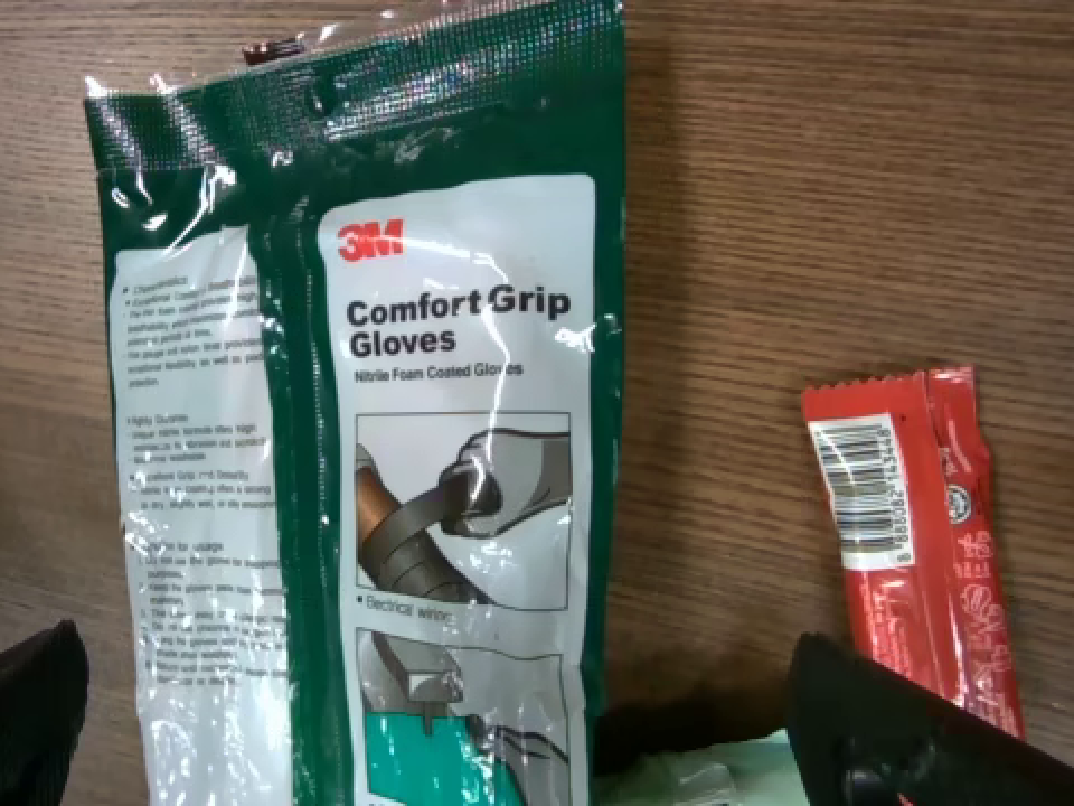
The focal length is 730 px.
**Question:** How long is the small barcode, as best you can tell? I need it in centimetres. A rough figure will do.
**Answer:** 3 centimetres

